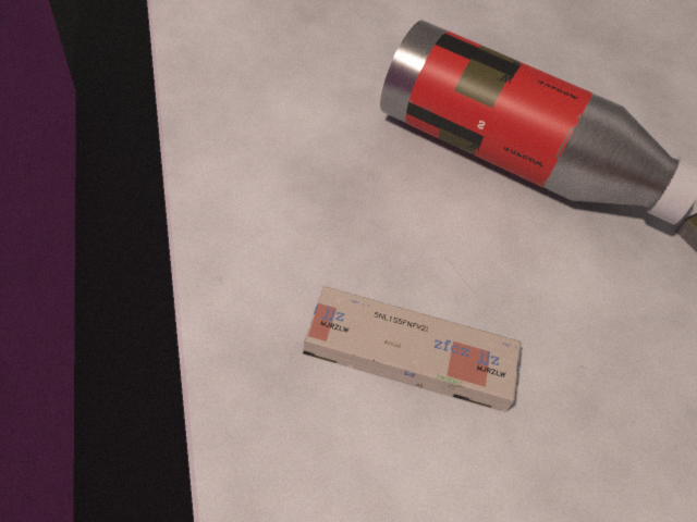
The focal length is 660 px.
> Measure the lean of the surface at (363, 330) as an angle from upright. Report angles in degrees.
roughly 90°
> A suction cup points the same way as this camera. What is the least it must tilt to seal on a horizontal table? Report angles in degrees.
roughly 35°
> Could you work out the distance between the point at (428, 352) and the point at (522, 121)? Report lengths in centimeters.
roughly 12.2 cm
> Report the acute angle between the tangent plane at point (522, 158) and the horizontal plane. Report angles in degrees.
roughly 90°
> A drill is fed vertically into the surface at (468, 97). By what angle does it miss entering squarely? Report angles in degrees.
roughly 51°
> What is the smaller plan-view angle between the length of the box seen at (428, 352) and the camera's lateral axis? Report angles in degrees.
roughly 15°
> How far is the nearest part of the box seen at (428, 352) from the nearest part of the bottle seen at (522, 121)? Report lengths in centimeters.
roughly 8.6 cm
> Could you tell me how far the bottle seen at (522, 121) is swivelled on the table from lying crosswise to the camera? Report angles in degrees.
roughly 29°
